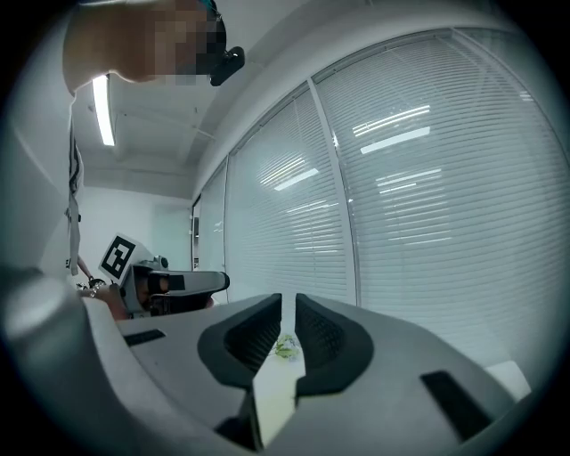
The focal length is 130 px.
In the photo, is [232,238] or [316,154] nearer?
[316,154]

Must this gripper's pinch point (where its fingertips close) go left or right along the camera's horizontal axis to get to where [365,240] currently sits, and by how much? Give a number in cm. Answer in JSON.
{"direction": "right", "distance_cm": 28.1}

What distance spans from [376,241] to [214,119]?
2792 millimetres

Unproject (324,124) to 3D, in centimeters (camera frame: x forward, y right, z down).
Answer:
(53.4, 18.1, -48.3)

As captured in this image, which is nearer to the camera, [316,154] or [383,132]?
[383,132]

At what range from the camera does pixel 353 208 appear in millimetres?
464

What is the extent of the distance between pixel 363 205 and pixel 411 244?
0.669ft

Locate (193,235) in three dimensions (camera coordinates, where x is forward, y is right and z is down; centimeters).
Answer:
(249.3, -194.3, 19.6)

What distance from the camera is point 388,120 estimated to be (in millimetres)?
362

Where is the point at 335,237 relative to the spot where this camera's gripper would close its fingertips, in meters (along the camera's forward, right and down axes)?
(0.394, 0.196, -0.010)

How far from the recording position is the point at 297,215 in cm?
63.5

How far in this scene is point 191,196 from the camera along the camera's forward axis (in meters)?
2.643

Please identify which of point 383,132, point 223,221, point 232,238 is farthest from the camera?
point 223,221

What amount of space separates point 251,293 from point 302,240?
0.544m

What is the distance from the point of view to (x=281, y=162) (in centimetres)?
74.9

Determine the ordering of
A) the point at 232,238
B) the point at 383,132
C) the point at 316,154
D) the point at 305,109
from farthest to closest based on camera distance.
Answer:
1. the point at 232,238
2. the point at 305,109
3. the point at 316,154
4. the point at 383,132

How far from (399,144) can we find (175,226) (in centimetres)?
335.8

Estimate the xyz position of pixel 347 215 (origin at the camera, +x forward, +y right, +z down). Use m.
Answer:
(0.443, 0.214, -0.039)

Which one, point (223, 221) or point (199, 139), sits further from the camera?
point (199, 139)

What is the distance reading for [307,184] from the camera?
0.610m

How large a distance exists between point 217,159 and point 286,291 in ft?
5.771

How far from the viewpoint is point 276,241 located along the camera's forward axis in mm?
717

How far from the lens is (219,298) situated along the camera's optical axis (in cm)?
119.4

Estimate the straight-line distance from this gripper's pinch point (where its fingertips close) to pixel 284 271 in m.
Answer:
0.582

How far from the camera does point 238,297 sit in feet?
3.124

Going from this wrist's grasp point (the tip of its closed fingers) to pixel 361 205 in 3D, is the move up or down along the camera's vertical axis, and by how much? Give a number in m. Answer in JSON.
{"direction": "up", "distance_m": 0.129}

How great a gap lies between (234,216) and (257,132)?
75.7 centimetres
